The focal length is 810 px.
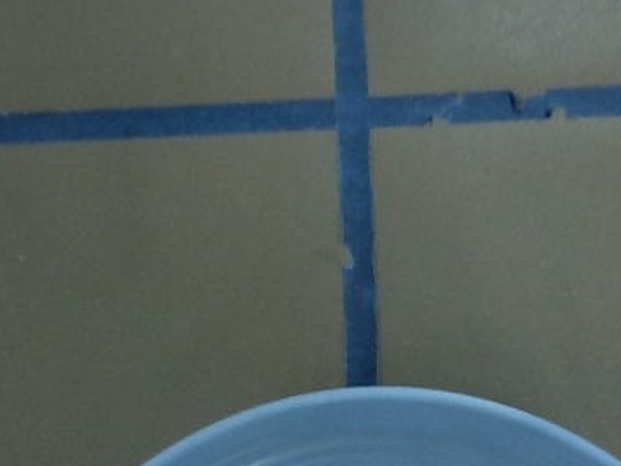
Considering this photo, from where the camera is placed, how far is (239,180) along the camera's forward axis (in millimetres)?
243

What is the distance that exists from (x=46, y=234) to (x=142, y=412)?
61 mm

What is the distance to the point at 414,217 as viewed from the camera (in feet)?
0.776

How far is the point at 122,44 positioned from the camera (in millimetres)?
257

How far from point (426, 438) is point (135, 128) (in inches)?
4.98

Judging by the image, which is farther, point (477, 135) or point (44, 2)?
point (44, 2)

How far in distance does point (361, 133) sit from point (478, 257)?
51mm

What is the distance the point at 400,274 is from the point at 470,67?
0.068 m

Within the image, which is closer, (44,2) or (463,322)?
(463,322)

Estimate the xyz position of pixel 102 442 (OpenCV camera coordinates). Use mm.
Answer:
(-59, 59, 226)

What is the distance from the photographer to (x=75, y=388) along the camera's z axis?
0.230 m

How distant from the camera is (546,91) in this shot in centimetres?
24.4

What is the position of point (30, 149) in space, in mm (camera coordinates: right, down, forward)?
(-85, -25, 250)

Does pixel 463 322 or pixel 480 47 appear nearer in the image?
pixel 463 322

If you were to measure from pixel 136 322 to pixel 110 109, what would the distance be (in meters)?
0.067

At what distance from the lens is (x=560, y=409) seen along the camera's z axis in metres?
0.219

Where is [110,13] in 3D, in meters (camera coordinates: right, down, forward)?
(-0.062, -0.069, 0.260)

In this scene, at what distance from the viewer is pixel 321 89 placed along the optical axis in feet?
0.817

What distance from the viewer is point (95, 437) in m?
0.227

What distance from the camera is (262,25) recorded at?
256 mm

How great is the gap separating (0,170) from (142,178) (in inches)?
1.70
